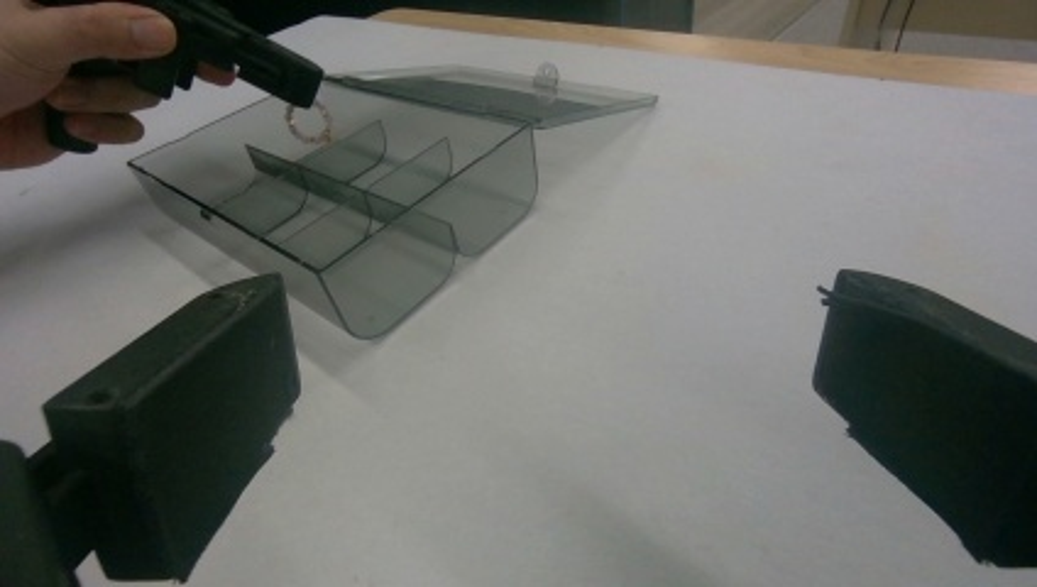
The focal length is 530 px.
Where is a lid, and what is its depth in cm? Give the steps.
Position in the image: (539, 101)
Opposite edges: (380, 95), (646, 95)
Span in pixels = 646 − 380 = 266 px
Actual span ≈ 16.9 cm
Distance = focal length × actual span / span in pixels = 530 × 16.9 / 266 = 33.7 cm
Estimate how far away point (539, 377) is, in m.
0.193
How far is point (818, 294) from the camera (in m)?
0.202
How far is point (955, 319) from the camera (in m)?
0.064
